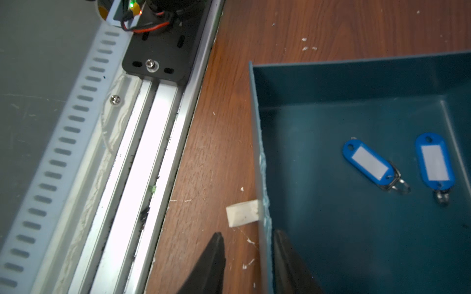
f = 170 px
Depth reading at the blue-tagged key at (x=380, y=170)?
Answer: ~14.3 cm
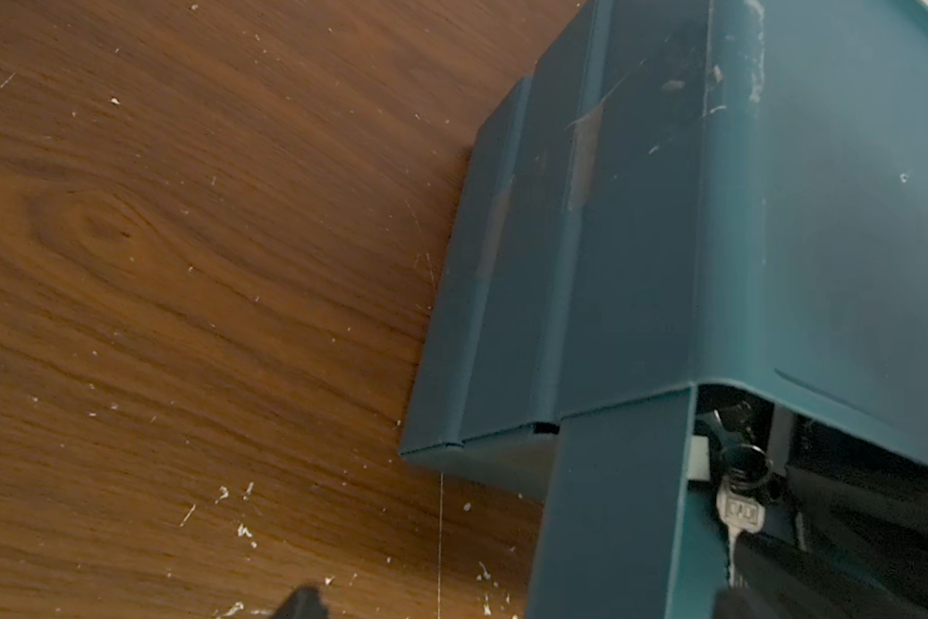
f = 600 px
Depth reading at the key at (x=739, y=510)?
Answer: ~23.1 cm
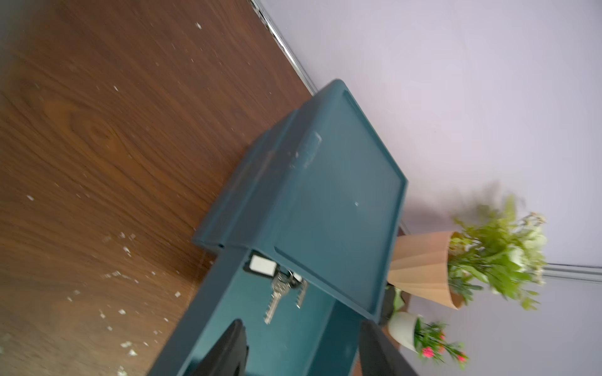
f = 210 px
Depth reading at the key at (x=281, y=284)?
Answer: ~25.2 cm
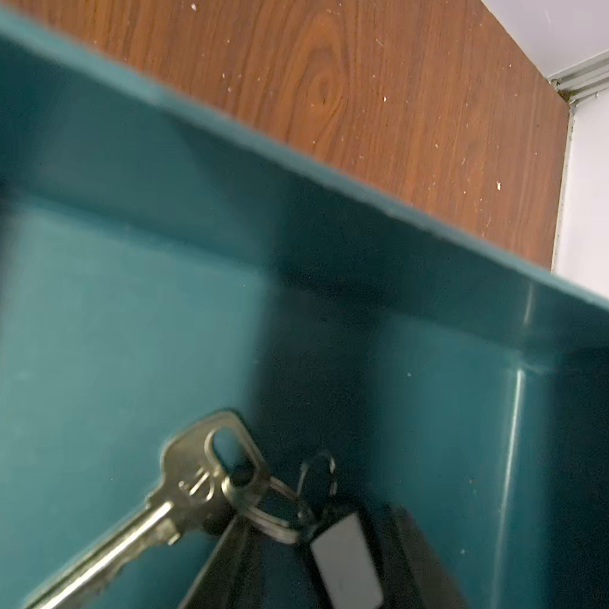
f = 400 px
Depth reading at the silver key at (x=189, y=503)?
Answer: ~9.7 cm
